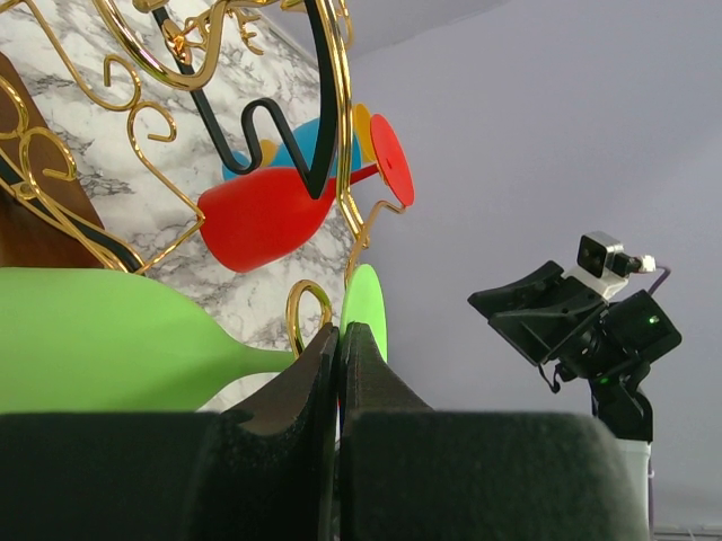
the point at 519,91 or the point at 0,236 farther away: the point at 519,91
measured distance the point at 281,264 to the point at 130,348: 51.0 centimeters
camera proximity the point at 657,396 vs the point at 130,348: the point at 130,348
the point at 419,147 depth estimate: 93.2 centimeters
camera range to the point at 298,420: 6.9 centimeters
